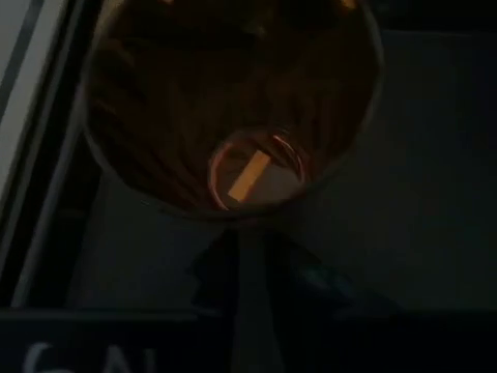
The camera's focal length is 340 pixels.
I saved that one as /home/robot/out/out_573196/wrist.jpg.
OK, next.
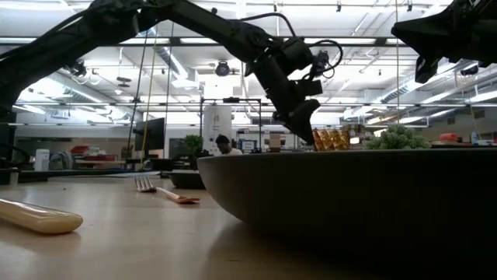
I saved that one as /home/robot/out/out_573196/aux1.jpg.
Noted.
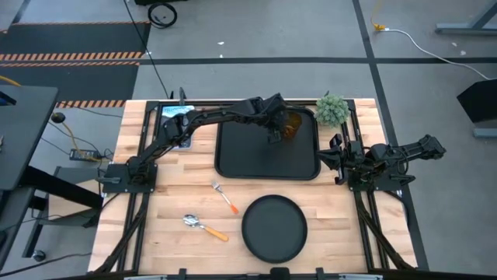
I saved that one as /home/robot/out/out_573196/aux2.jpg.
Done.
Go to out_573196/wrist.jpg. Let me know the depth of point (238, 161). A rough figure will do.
15 cm
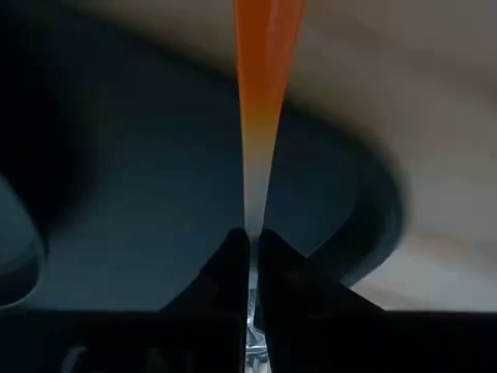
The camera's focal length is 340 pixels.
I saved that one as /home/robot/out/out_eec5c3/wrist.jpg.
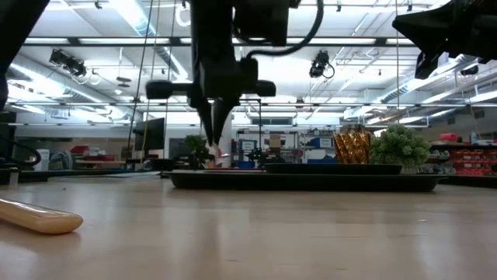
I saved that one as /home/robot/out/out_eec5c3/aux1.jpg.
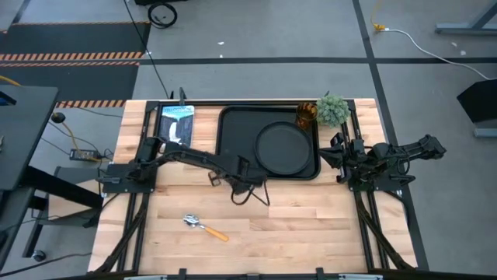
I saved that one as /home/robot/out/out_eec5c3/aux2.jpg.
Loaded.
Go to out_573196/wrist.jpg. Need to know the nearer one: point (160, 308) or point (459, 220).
Point (160, 308)
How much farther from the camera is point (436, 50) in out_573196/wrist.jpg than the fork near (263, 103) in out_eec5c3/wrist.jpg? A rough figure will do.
12 cm
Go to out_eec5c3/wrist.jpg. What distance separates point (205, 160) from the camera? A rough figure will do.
17 cm
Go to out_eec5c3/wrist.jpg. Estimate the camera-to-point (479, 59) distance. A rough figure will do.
13 cm
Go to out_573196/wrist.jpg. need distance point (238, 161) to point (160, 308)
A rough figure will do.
10 cm
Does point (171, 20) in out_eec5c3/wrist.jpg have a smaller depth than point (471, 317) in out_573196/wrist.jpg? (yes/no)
No
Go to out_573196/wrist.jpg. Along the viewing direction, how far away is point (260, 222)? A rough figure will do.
19 cm
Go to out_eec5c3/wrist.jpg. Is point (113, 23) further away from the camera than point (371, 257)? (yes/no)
No
